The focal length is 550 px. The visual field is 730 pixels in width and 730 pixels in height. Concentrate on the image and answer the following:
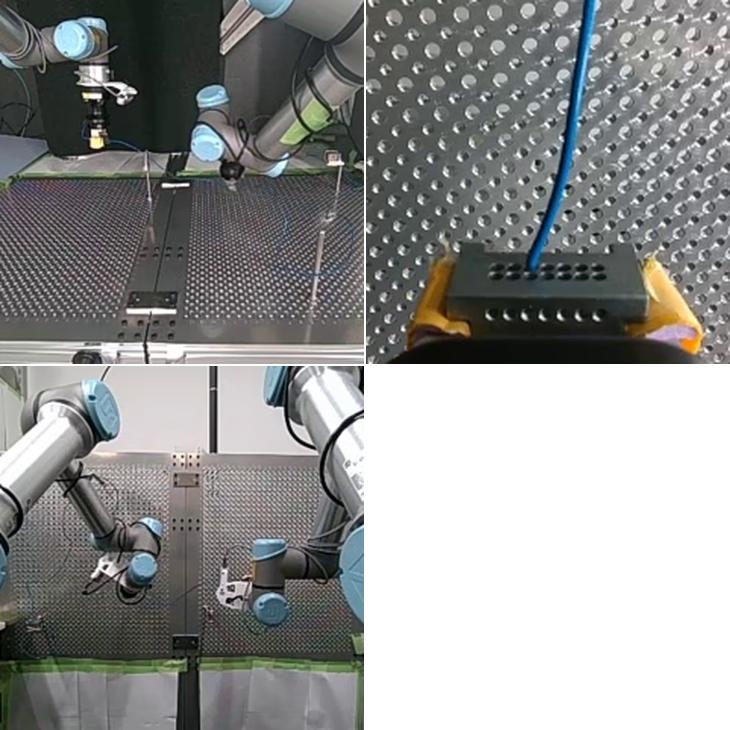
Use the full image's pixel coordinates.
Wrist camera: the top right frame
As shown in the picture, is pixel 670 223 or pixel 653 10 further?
pixel 670 223

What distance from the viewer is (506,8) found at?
0.334 metres

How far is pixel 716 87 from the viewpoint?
0.361 meters

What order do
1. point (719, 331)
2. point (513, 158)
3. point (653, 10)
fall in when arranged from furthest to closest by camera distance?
point (719, 331)
point (513, 158)
point (653, 10)

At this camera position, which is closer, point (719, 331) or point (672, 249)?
point (672, 249)

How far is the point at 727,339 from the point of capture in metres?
0.448

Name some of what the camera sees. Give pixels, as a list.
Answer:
- connector [548, 286]

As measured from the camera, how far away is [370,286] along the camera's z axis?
1.358 ft

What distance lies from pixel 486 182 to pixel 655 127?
0.120 meters

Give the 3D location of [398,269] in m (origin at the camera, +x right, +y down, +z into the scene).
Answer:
(-0.111, 0.065, 0.405)

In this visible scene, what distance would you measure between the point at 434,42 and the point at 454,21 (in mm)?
18

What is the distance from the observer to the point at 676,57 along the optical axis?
0.352 meters

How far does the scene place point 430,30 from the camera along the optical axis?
0.337m

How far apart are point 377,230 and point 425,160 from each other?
66 mm

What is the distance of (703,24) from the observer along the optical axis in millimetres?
344

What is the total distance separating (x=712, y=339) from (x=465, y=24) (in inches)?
12.11

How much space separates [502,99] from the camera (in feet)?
1.170

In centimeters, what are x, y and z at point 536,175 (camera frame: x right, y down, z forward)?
(-0.8, -0.4, 38.0)
